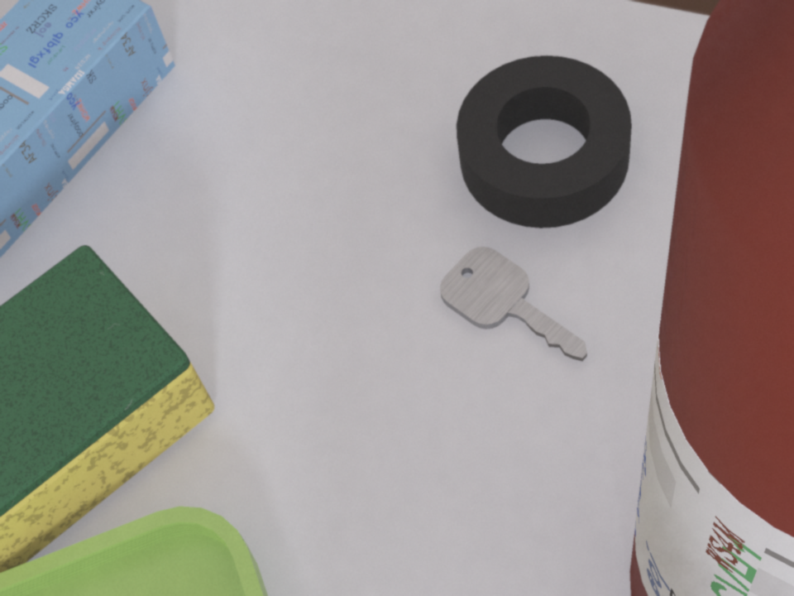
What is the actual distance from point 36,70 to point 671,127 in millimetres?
225

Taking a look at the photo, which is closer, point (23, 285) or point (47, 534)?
point (47, 534)

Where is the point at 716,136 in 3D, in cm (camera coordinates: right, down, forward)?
(4.5, -2.3, 19.2)

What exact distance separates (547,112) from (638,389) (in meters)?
0.110

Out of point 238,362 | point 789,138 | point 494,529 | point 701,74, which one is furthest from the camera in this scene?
point 238,362

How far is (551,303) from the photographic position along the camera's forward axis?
1.479 feet

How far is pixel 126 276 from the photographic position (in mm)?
475

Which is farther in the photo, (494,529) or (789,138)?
(494,529)

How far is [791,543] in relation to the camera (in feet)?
0.818

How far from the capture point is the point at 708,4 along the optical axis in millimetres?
1319

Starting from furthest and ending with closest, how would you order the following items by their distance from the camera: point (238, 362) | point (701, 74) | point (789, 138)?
point (238, 362), point (701, 74), point (789, 138)

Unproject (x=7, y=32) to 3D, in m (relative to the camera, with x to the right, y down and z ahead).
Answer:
(-0.140, -0.096, 0.488)

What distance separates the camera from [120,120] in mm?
504

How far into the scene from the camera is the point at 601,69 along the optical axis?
0.494m

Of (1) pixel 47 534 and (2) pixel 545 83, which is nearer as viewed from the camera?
(1) pixel 47 534

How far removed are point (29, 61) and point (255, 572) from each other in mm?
203

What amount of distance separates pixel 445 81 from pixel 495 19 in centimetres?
3.4

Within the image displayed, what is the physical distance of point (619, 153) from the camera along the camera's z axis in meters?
0.453

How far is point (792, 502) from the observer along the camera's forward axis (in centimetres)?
23.5

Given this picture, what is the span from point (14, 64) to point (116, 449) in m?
0.152

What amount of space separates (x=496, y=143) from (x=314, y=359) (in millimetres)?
96

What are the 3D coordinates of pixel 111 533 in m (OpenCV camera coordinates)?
(-0.087, 0.072, 0.414)

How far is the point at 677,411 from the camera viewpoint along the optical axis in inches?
10.12
